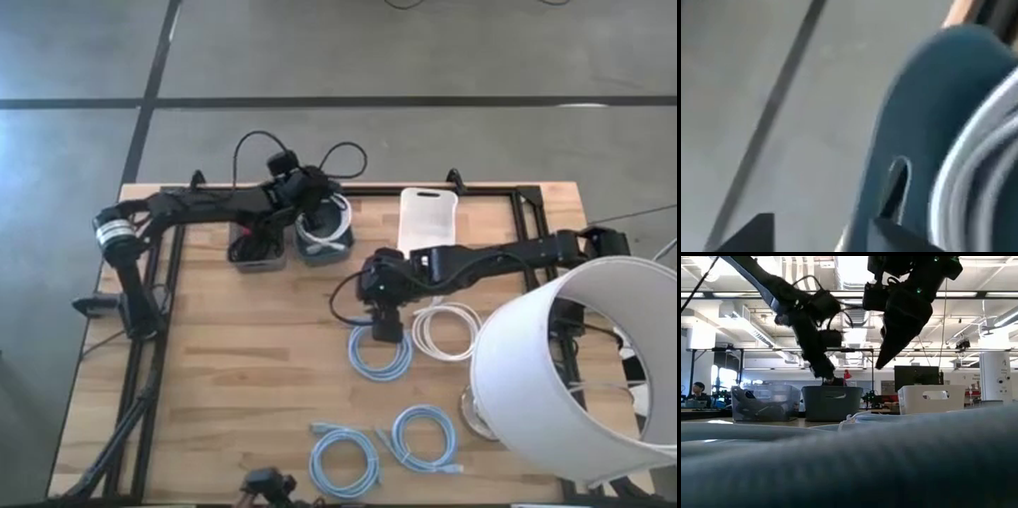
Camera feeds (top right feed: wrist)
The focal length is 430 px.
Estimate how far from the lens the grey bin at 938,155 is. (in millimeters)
I'd estimate 178 mm.
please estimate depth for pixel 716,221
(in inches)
Looks like 69 in.
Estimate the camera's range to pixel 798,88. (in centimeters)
The depth is 166 cm.
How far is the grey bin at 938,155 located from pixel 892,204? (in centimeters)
I'd say 3 cm.
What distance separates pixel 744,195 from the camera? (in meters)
Maybe 1.69 m.
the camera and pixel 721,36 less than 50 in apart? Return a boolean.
false
